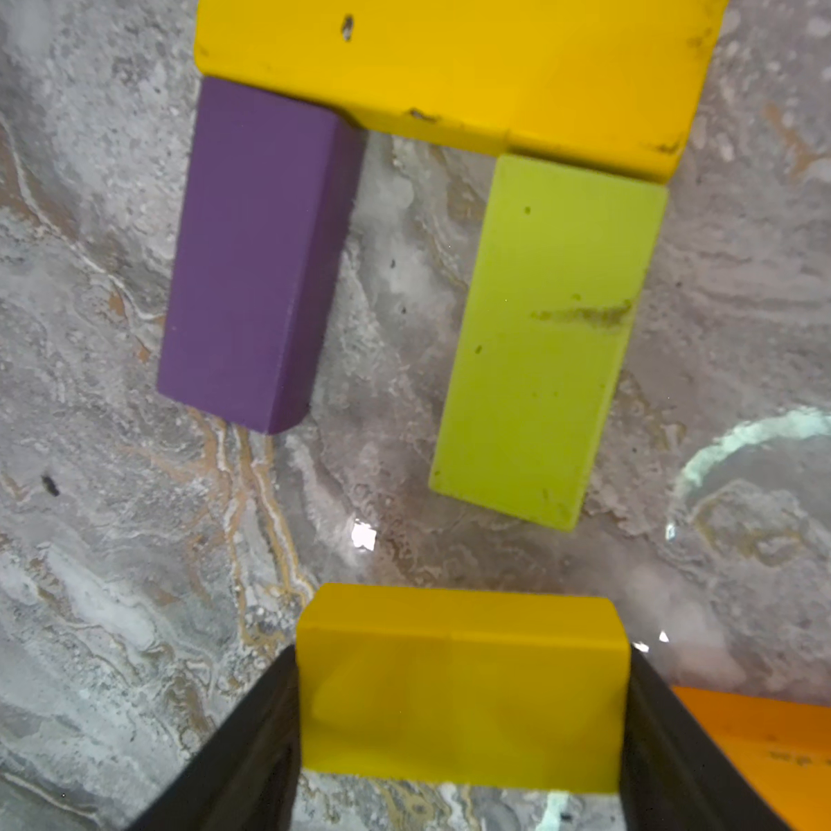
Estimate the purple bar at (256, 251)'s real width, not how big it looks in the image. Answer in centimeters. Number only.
3.2
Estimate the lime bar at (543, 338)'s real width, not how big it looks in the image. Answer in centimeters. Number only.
3.0
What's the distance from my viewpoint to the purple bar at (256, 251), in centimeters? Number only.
9.1
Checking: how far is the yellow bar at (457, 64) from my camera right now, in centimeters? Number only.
7.9
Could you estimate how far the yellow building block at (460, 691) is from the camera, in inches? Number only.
3.3
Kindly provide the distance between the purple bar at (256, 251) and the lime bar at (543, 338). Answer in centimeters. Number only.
5.8
